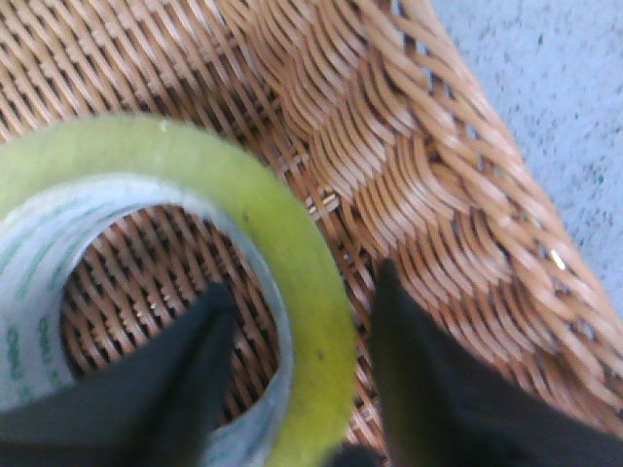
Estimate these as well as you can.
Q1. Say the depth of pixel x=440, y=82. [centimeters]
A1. The depth is 11.1 cm.

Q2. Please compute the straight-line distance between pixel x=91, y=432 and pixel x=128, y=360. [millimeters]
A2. ~21 mm

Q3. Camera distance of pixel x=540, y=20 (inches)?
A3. I'd estimate 7.0 in.

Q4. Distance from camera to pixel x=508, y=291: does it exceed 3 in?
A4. yes

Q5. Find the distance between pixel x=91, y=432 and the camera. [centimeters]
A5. 6.0 cm.

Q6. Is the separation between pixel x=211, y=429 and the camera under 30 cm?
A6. yes

